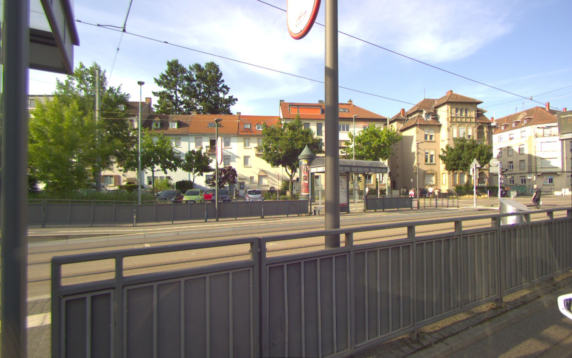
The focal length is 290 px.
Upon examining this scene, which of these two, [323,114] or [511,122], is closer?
[323,114]

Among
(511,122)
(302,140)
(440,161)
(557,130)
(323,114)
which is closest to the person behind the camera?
(323,114)

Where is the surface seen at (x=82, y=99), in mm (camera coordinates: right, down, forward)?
(-25363, -9682, 36184)

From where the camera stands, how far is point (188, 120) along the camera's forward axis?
49.9 metres

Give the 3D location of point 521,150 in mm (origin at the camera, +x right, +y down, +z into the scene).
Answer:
(51482, -6412, 64642)

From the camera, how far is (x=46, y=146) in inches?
740

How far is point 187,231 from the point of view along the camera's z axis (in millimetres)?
10105

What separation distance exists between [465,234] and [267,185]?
42654 mm

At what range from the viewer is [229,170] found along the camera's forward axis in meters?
42.6

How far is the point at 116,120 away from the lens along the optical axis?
35662mm

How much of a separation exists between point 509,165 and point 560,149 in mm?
9291

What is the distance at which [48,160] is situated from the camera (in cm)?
1857

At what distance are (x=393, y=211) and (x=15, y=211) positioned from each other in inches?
630

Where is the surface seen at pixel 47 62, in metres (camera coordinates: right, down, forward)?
(-2.14, -1.02, 2.61)

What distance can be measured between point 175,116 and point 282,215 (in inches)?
1689

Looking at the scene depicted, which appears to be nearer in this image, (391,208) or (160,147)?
(391,208)

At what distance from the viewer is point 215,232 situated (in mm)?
10218

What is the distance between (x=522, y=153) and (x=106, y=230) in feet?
262

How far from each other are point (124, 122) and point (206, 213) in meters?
32.8

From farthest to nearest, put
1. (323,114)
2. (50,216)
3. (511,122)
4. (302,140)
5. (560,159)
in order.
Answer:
1. (511,122)
2. (560,159)
3. (302,140)
4. (50,216)
5. (323,114)

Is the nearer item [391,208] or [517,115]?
[391,208]

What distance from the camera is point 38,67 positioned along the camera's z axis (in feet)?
8.39

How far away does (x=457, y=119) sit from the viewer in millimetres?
51043
